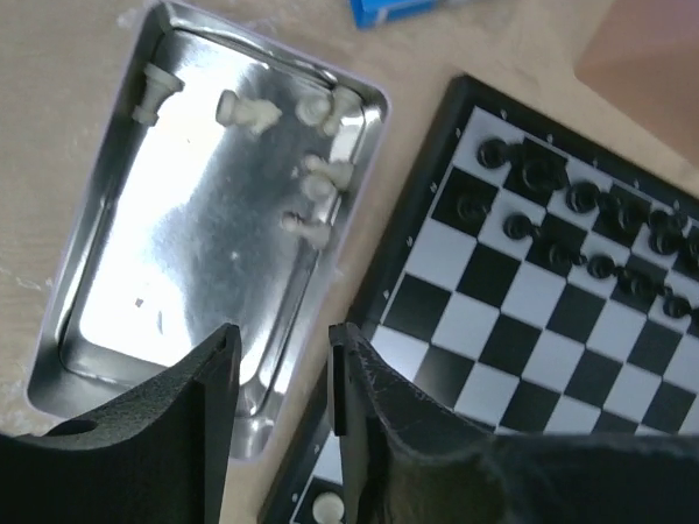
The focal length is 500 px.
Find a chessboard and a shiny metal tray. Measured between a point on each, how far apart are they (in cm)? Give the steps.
Chessboard: at (576, 303), depth ≈ 29.4 cm
Shiny metal tray: at (184, 262), depth ≈ 26.6 cm
Gap across the image ≈ 22.4 cm
Depth gap = 29.4 − 26.6 = 2.8 cm
Distance = √(gap across the image² + depth gap²) = √(22.4² + 2.8²) = 22.6 cm
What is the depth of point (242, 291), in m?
0.274
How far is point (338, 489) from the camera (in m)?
0.286
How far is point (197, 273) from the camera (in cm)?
26.8
